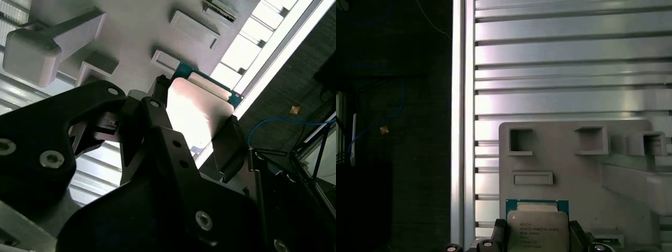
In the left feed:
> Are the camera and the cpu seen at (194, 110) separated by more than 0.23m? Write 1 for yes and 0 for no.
0
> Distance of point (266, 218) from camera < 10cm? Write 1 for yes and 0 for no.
1
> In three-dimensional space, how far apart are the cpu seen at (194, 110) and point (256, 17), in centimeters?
17.6cm.
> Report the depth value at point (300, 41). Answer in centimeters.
26.6cm.
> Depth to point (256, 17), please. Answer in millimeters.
255mm.
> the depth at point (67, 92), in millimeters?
96mm.
